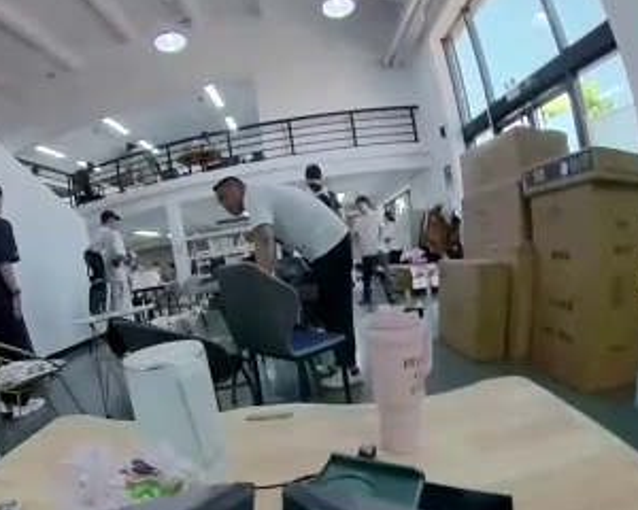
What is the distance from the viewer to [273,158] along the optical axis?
6.460m

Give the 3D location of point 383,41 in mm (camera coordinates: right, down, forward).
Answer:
(1458, -4570, 6556)

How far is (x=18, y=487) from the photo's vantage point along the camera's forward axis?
36.9 centimetres

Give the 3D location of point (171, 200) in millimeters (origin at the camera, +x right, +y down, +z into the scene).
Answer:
(-3002, -1220, 6285)

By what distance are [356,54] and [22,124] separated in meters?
7.485

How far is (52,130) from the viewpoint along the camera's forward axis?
573.8cm

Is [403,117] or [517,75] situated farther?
[403,117]

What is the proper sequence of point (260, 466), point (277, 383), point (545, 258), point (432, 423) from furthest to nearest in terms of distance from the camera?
1. point (277, 383)
2. point (545, 258)
3. point (432, 423)
4. point (260, 466)

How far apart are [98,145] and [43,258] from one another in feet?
13.926

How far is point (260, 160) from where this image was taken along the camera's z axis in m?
6.515

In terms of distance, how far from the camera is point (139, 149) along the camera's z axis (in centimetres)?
666.2

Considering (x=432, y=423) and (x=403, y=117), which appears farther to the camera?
(x=403, y=117)

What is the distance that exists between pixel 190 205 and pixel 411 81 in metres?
5.437

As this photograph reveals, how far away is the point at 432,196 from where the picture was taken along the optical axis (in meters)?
6.598

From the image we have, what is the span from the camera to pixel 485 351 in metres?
2.114

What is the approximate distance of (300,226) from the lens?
1.848 meters

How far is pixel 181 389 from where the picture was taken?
0.395 meters

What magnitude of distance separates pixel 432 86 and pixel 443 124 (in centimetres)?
83.5

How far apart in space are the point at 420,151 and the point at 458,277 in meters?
5.065

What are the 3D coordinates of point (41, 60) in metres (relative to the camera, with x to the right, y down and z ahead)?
(-5.397, -4.416, 4.917)

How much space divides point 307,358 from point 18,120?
28.467 ft

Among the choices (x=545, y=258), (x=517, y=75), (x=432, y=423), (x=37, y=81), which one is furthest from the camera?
(x=37, y=81)

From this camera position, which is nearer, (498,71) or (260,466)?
(260,466)
